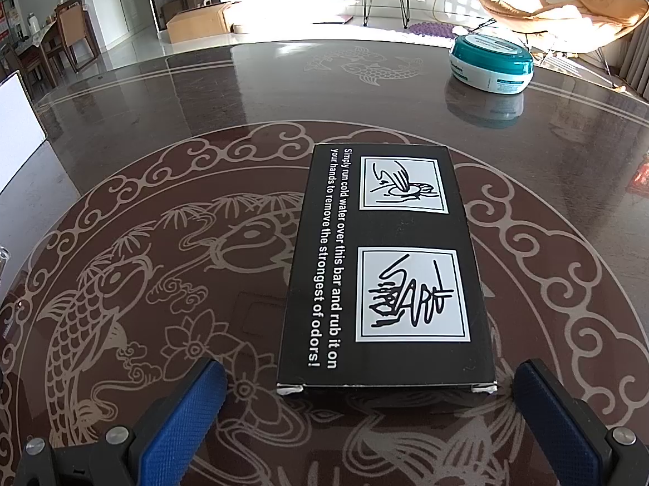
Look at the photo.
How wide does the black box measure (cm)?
5.6 cm
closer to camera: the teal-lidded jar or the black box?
The black box
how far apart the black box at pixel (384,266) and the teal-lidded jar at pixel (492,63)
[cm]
22.1 cm
